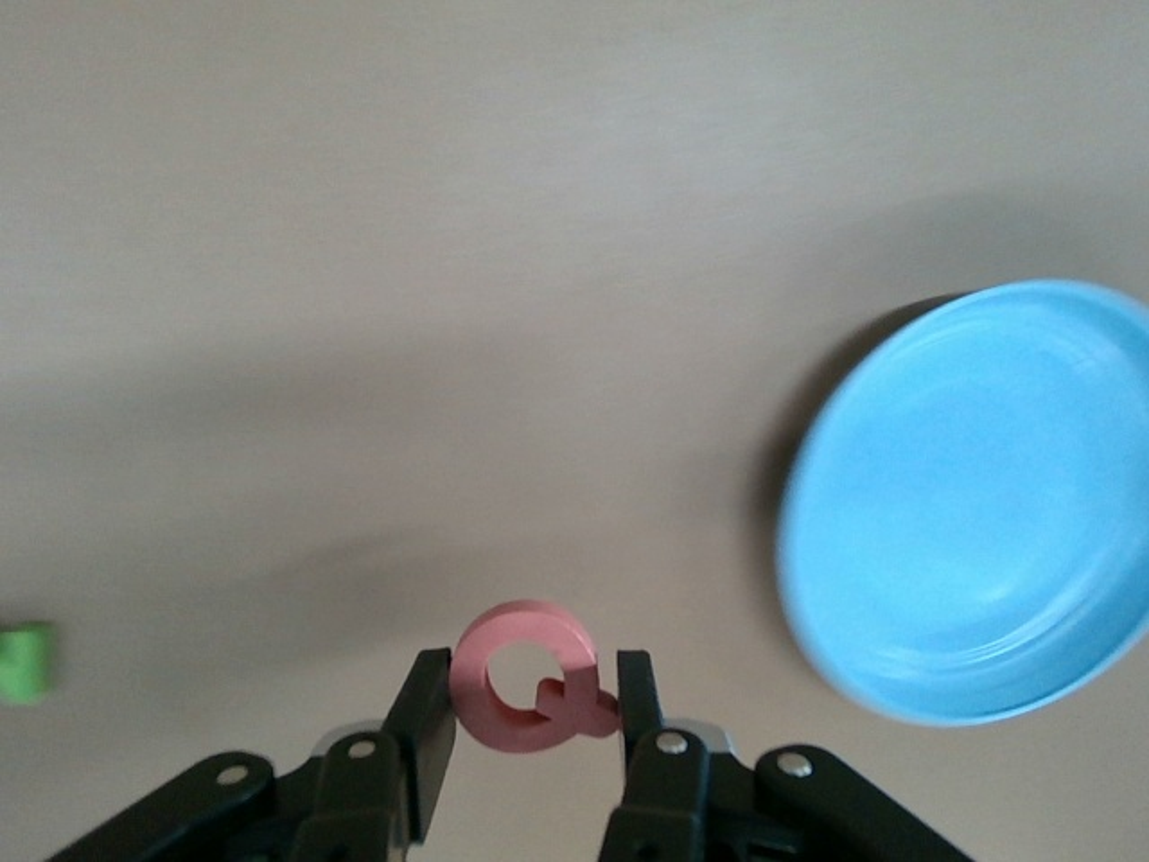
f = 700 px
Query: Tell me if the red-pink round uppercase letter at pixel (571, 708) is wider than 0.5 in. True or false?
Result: true
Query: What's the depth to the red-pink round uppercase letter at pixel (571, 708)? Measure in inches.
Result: 5.8 in
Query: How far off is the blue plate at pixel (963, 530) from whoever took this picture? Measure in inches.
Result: 12.4 in
